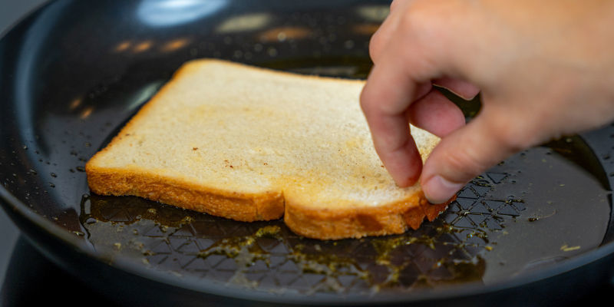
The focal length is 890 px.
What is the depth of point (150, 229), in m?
0.292
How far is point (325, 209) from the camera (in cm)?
28.2
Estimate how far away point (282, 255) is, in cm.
28.0
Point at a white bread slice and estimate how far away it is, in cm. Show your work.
Location: (261, 154)
Opposite edges: (120, 133), (445, 206)
Apparent span = sqrt((445 - 120)^2 + (206 - 133)^2) = 333 px
Real span: about 11.8 cm
Depth = focal length * real span / apparent span = 890 * 11.8 / 333 = 31.5 cm
